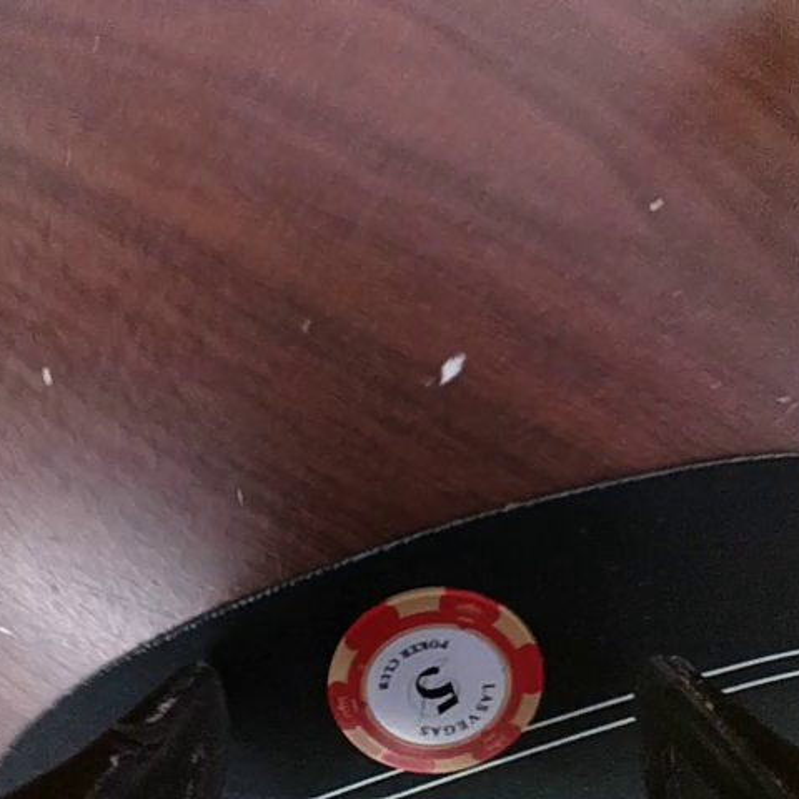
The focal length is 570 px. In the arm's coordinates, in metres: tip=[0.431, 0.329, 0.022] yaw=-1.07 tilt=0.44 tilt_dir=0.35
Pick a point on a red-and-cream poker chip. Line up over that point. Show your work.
Red-and-cream poker chip: at (438, 669)
Spot straight below the gripper: (430, 691)
Error right in the image ≈ 0.001 m
Error up in the image ≈ 0.004 m
Image right, in the arm's axes = (cos(yaw), sin(yaw)) = (cos(-1.07), sin(-1.07)) = (0.480, -0.877)
Image up, in the arm's axes = (-sin(yaw), cos(yaw)) = (0.877, 0.480)
Move = error right · image right + error up · image up = 0.001 · (0.480, -0.877) + 0.004 · (0.877, 0.480) = (0.004, 0.001) m
Target = tip + move = (0.431, 0.329) + (0.004, 0.001) = (0.435, 0.330) m
Distance to move = √(0.004² + 0.001²) = 0.004 m
Lined up already (within 0.02 m)? 0.004 < 0.02, so yes
